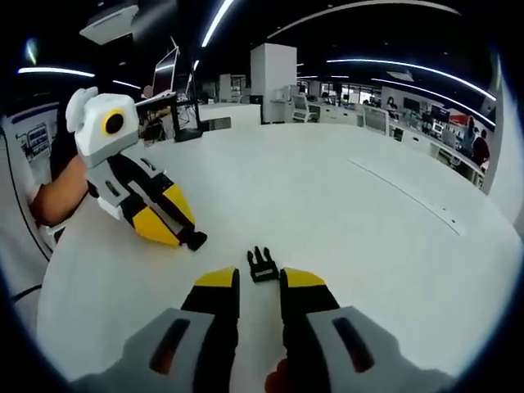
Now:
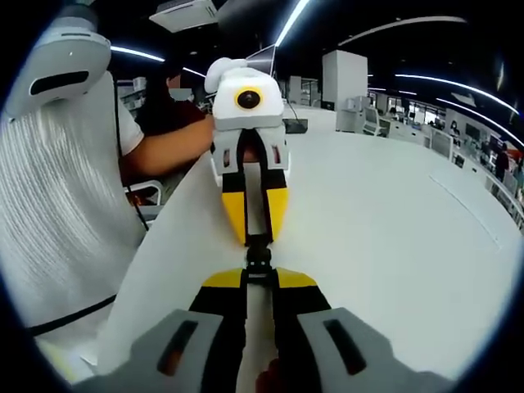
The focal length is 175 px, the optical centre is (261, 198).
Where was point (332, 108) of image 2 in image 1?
[261, 101]
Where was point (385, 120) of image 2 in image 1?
[315, 106]
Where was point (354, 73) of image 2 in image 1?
[283, 64]
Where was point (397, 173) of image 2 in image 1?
[297, 163]
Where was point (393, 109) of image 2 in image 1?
[325, 93]
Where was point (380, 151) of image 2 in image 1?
[286, 139]
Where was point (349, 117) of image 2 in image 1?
[278, 108]
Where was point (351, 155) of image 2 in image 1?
[240, 154]
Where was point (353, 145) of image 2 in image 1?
[252, 139]
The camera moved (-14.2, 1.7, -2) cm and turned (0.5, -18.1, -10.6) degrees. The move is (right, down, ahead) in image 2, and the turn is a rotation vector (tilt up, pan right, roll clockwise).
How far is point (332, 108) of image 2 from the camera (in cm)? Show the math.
Same point in image 1: (261, 101)
Lens distortion: too large to triangulate
Depth ≈ 393.6 cm
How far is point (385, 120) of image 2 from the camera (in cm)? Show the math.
Same point in image 1: (315, 106)
Lens distortion: too large to triangulate
Depth ≈ 237.8 cm
